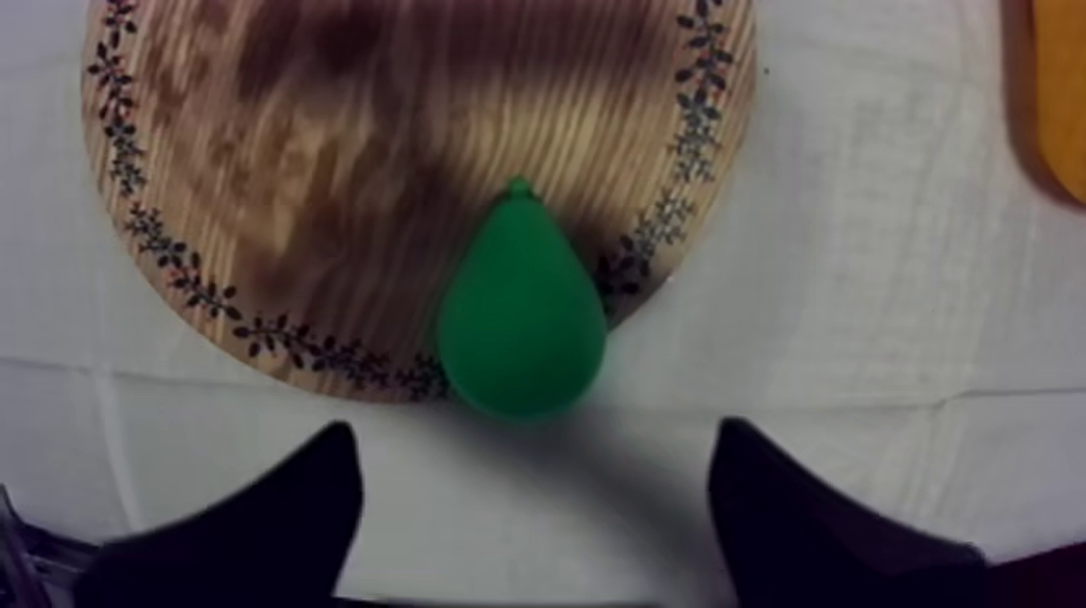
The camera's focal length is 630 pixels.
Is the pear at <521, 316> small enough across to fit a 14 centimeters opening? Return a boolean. True
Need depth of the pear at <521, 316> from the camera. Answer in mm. 203 millimeters
